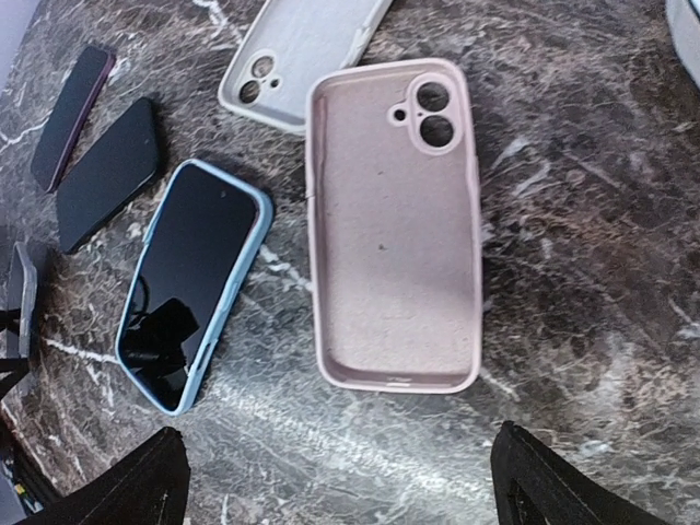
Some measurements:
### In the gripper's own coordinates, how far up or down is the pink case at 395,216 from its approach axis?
Move the gripper 35 millimeters up.

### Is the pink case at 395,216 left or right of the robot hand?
The pink case at 395,216? right.

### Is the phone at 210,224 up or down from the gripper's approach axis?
Move up.

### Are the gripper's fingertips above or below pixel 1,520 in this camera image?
In the camera image, the gripper's fingertips are above pixel 1,520.

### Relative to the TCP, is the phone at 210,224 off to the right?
no

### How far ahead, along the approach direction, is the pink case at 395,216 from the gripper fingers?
Roughly 96 millimeters.

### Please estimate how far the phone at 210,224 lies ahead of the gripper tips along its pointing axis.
Around 125 millimeters to go.

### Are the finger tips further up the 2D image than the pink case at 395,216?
No.

